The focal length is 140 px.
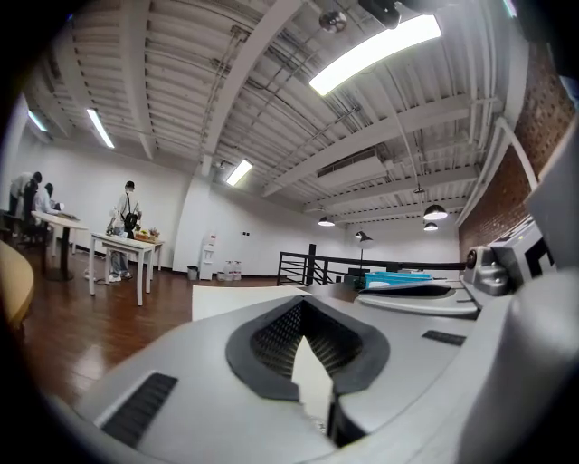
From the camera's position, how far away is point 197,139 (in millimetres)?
2137

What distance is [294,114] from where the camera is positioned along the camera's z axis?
1696 millimetres

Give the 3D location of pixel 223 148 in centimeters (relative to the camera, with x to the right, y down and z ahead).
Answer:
(-162.7, -172.6, 246.8)

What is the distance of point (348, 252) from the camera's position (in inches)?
225.89

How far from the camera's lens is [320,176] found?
9.328 feet

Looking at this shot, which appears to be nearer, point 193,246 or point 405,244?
point 193,246

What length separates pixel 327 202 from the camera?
4455 millimetres

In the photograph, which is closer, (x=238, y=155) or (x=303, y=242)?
(x=238, y=155)

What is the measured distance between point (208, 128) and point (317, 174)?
2.423 m

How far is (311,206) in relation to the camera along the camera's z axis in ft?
16.304

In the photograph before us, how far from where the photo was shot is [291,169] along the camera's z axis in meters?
3.080

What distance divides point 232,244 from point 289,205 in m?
2.361

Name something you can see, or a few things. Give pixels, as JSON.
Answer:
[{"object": "brick wall", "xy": [507, 182]}]

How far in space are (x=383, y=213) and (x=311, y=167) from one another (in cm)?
361.9

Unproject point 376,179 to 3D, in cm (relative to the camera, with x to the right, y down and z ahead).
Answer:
(197.3, -122.1, 306.6)

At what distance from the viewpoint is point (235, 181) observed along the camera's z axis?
272.4cm

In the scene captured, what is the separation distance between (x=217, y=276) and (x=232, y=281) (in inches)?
15.95

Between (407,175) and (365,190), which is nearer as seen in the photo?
(407,175)
